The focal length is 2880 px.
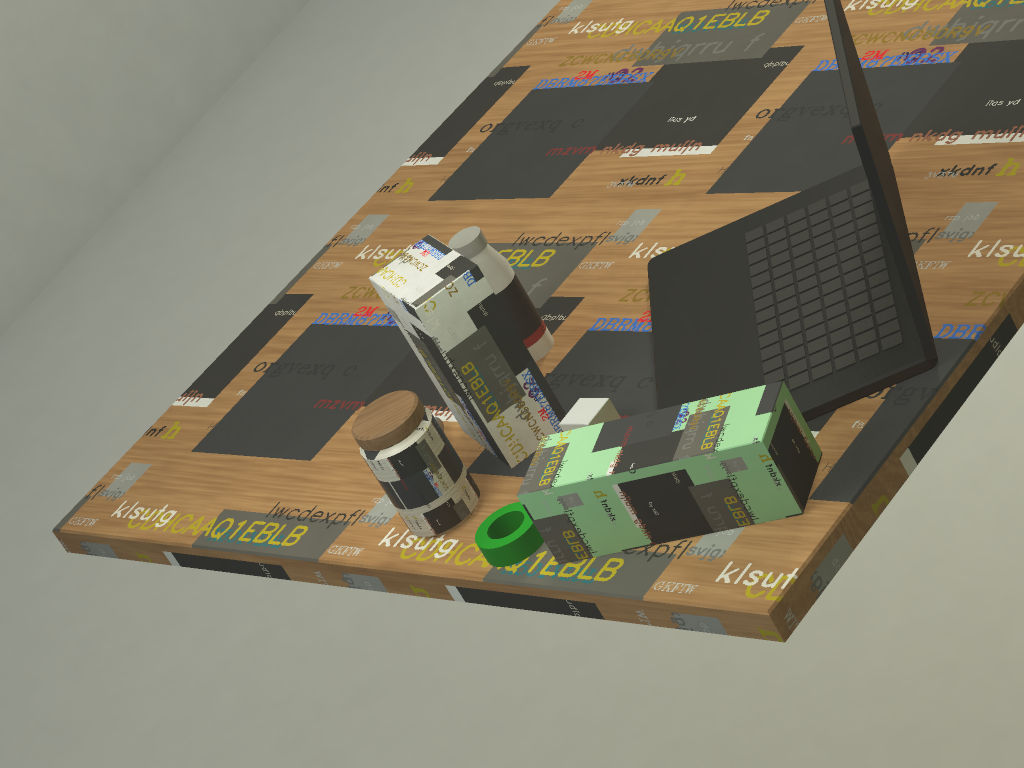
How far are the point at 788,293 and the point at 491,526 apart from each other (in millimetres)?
306

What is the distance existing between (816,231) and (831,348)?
18.1 centimetres

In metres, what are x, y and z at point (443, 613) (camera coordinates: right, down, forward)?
(-0.086, 0.289, 3.635)

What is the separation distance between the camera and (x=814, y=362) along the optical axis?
7.171 feet

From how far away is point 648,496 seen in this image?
2086 mm

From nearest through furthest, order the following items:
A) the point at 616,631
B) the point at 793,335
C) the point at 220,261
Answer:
the point at 793,335, the point at 616,631, the point at 220,261

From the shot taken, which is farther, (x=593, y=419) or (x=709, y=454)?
(x=593, y=419)

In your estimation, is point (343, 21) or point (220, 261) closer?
point (220, 261)

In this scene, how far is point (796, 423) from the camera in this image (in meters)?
2.077

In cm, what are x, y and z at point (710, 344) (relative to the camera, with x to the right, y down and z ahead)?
(15.7, -3.1, 228.4)

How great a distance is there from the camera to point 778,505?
2.056 m

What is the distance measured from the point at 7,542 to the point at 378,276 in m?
2.212

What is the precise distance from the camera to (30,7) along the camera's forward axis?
5.133 metres

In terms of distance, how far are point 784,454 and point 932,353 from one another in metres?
0.152

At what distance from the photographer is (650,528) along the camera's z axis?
2.106 metres

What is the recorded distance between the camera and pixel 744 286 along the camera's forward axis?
2332mm

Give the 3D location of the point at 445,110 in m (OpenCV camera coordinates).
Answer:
(-0.113, -0.465, 4.903)

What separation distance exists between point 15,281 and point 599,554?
310.4 cm

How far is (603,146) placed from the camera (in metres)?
2.695

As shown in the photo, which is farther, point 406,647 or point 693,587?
point 406,647

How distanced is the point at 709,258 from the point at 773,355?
19.7cm

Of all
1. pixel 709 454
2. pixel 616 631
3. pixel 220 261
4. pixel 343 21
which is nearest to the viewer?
pixel 709 454

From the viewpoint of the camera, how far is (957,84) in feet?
8.065
